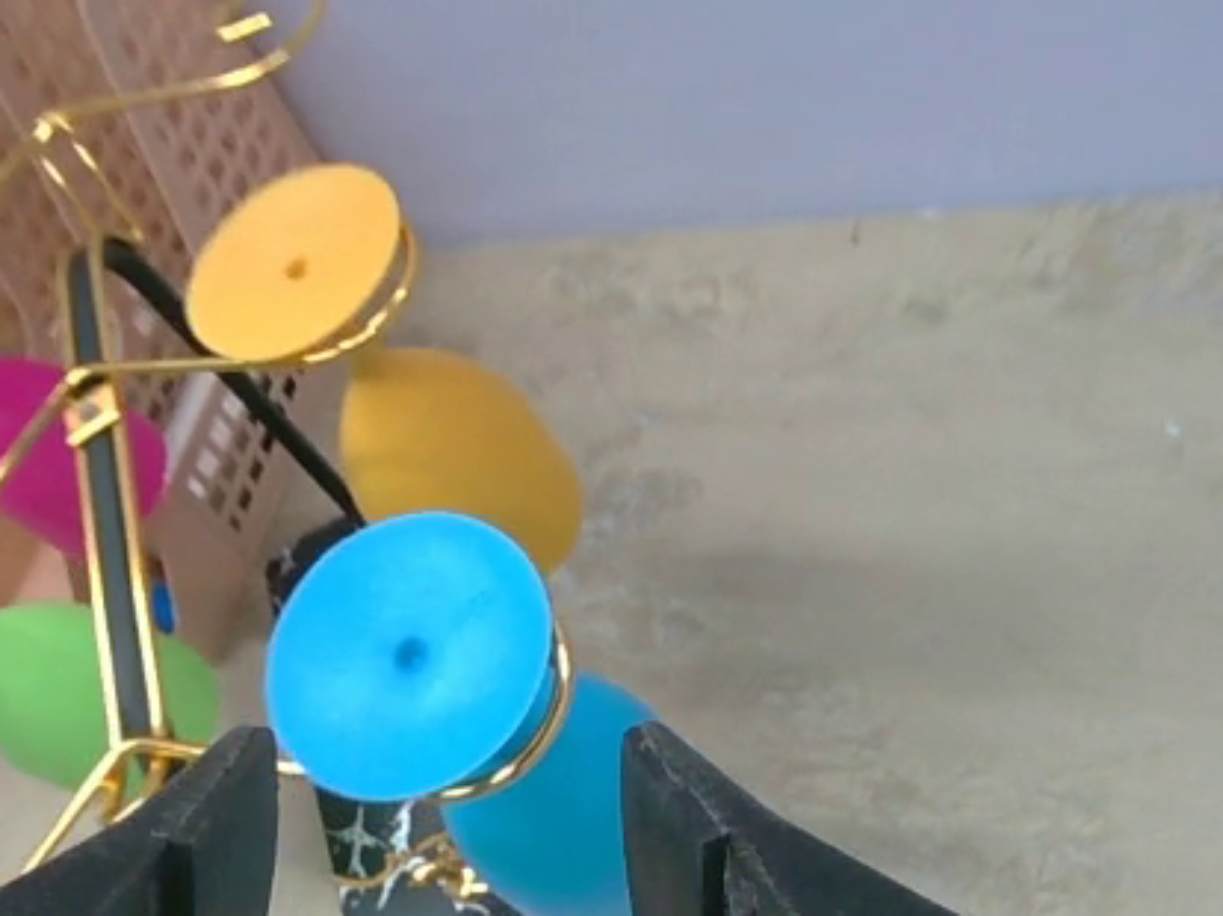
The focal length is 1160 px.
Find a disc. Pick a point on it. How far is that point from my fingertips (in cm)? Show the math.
Where the fingertips would meet: pixel (445, 748), depth ≈ 15.0 cm
Disc: pixel (293, 267), depth ≈ 36.1 cm
Ahead = object depth - fingertip depth = 36.1 - 15.0 = 21.1 cm
Right of the fingertips ≈ -4.9 cm
Down from the fingertips ≈ -12.7 cm
Total distance = √(ahead² + right² + down²) = √(21.1² + (-4.9)² + (-12.7)²) = 25.1 cm
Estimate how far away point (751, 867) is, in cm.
9.6
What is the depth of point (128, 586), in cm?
35.1
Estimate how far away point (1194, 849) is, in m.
0.45
